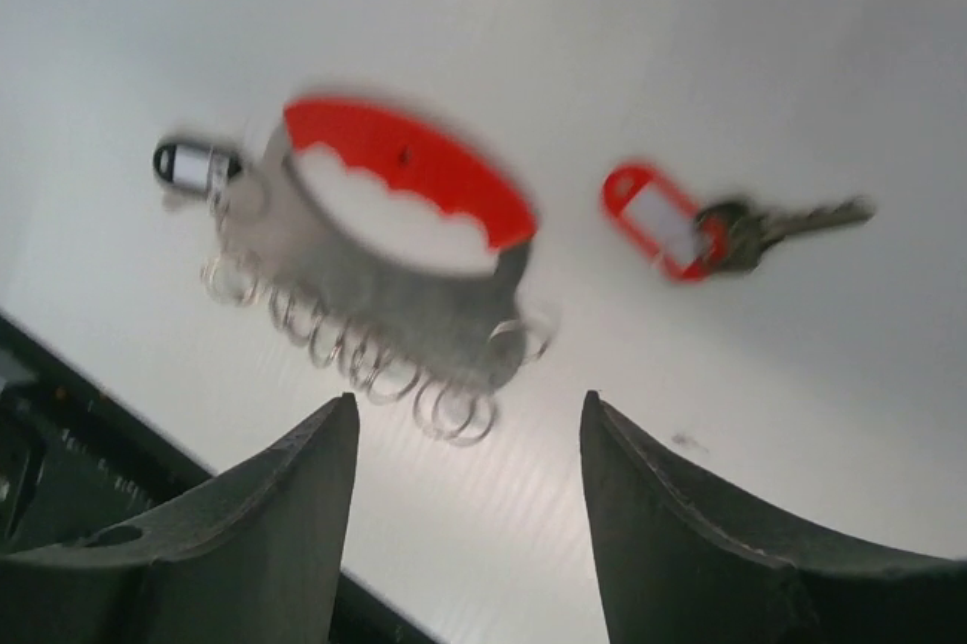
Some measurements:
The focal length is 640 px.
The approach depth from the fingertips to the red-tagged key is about nine centimetres.
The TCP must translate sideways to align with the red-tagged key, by six centimetres to the right.
